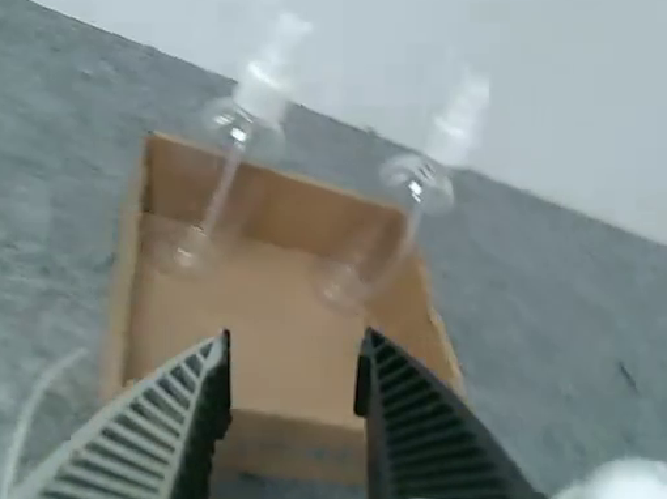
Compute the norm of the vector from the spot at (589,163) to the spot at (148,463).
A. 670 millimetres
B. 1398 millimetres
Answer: A.
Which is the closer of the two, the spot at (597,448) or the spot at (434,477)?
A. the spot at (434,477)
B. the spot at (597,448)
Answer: A.
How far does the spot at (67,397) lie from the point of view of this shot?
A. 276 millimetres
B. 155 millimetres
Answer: A.
